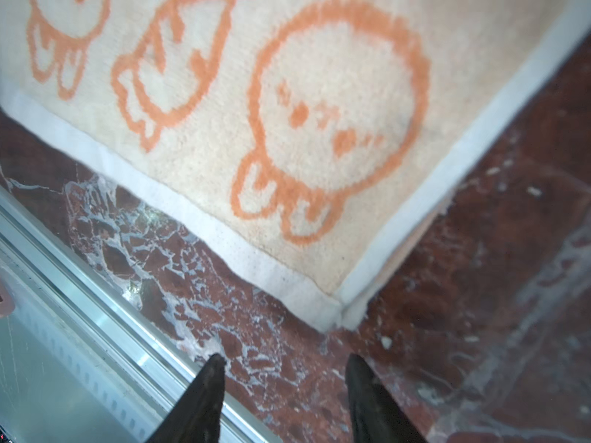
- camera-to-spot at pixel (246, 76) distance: 8.0 centimetres
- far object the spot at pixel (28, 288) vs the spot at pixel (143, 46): the spot at pixel (28, 288)
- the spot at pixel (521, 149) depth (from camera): 6.8 centimetres
